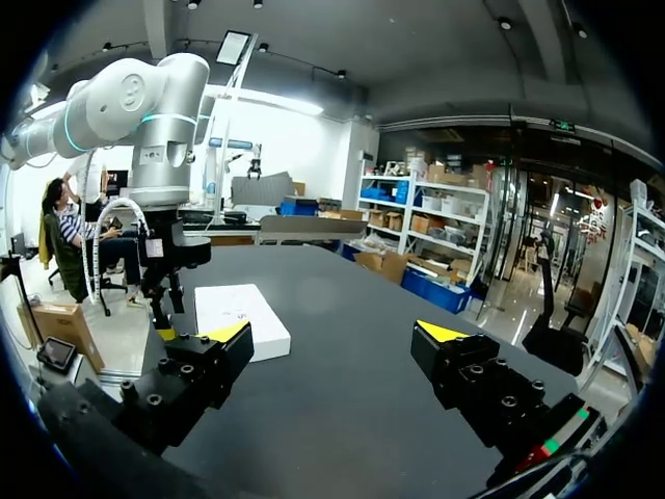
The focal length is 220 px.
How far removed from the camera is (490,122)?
207.9cm

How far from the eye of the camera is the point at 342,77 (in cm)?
294.3

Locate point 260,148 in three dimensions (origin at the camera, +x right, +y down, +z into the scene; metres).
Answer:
(-0.708, -0.964, 1.831)

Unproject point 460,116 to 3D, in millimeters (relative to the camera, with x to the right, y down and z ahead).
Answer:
(1890, -2001, 2443)

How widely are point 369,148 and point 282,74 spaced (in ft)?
7.34

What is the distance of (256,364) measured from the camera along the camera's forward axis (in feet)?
0.92

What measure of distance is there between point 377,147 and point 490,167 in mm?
2706

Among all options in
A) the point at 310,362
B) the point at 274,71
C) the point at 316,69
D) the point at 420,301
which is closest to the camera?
the point at 310,362

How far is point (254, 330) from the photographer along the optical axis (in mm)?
308

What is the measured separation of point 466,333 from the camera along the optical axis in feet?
1.40

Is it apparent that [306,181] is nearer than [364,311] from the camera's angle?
No

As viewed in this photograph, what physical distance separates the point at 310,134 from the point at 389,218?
2091 mm

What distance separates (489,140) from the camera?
294.9 cm

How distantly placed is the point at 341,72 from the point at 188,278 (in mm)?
3949

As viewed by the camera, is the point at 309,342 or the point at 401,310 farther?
the point at 401,310

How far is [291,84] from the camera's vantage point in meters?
2.83

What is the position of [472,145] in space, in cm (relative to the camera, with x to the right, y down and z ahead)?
(264.3, -202.5, 326.2)

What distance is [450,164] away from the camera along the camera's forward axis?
2390 millimetres

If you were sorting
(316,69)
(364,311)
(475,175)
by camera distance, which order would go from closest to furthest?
(364,311) → (475,175) → (316,69)

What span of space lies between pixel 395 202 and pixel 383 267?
4.455 ft

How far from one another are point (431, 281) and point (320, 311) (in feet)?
7.11

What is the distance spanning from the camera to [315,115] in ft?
11.60

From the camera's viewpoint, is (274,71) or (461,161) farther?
(274,71)
